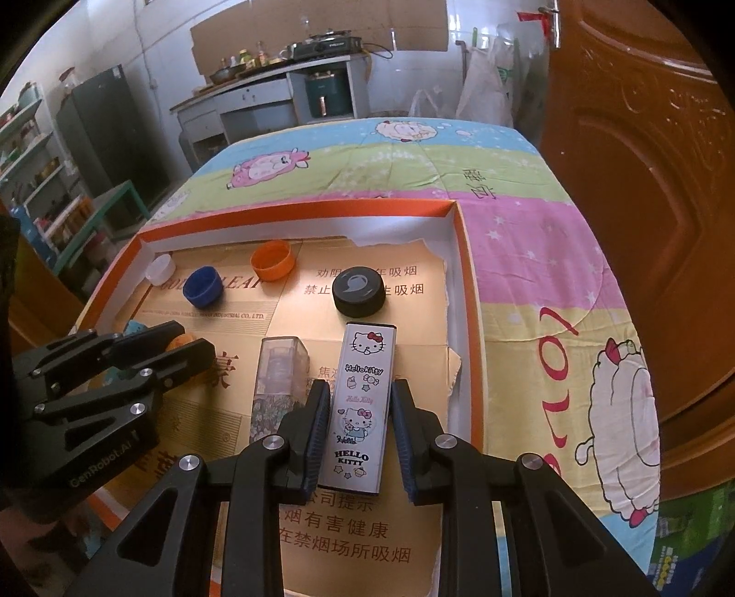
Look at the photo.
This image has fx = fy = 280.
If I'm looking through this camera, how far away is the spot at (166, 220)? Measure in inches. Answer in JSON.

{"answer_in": 11.3}

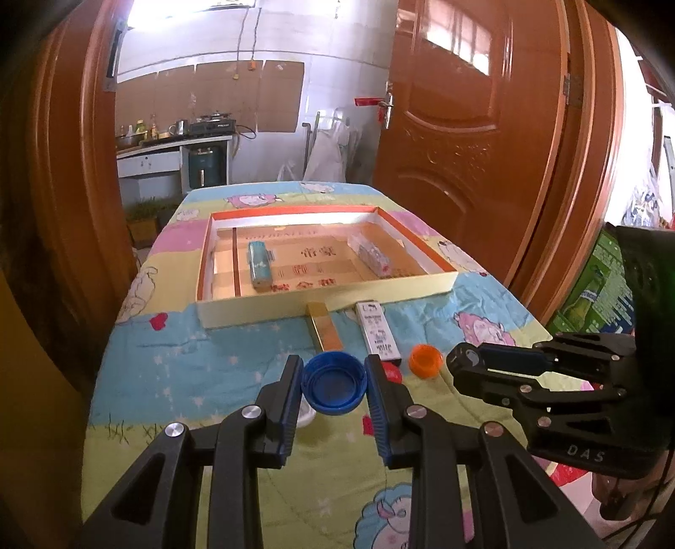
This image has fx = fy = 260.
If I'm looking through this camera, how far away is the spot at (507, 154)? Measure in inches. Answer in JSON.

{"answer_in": 19.8}

